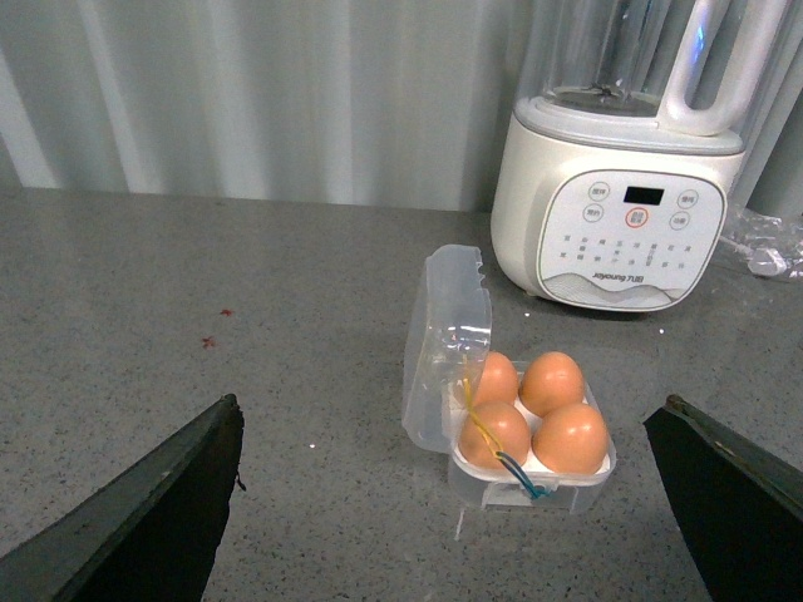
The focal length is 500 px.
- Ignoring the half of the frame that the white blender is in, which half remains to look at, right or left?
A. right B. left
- B
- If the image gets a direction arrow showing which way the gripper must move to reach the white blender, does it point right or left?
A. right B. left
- A
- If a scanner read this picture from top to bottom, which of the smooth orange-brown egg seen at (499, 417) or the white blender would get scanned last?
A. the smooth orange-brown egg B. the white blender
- A
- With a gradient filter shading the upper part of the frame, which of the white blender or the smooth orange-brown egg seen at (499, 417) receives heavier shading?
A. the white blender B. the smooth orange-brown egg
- A
